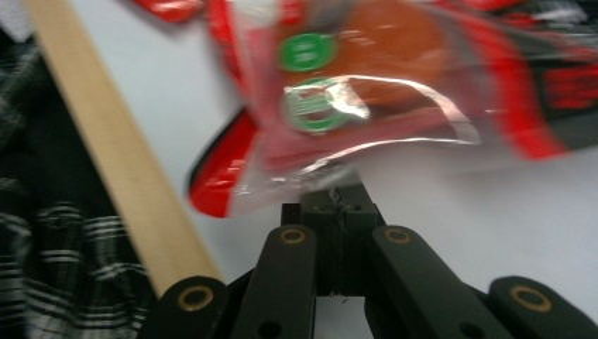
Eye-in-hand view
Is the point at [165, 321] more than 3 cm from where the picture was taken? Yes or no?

yes

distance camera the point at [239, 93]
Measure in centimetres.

13.5 cm

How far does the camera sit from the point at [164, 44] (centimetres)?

14.8 cm

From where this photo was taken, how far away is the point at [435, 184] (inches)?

4.4 in

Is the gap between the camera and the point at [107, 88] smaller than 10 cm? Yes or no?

no

